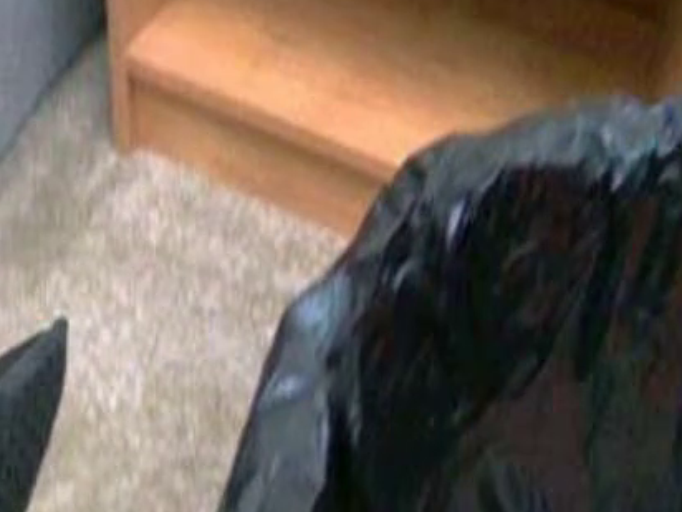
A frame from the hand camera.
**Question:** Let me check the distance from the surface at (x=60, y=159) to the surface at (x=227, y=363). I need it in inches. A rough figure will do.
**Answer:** 8 inches

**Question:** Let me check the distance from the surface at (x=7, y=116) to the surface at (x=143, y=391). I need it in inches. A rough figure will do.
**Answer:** 8 inches

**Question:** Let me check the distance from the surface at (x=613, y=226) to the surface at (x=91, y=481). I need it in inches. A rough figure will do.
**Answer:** 13 inches

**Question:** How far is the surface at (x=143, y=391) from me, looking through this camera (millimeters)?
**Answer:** 495 millimeters

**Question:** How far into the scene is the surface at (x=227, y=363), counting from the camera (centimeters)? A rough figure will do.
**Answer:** 52 centimeters

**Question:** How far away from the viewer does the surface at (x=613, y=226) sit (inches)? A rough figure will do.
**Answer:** 9 inches

